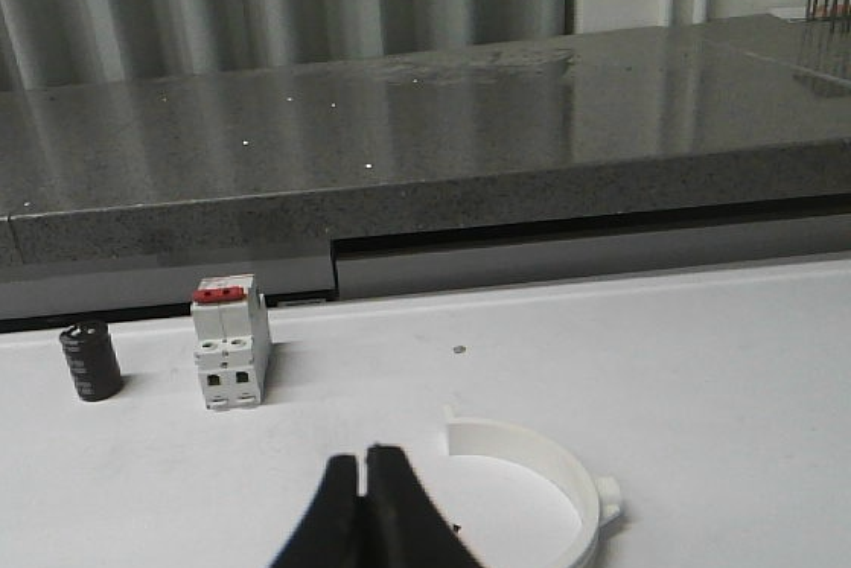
**Tell me whether the jaws would still fall short of the small black cylinder once pushed 100 mm along their axis.**
yes

**Would a move to the left bring the gripper in line with the small black cylinder?**
yes

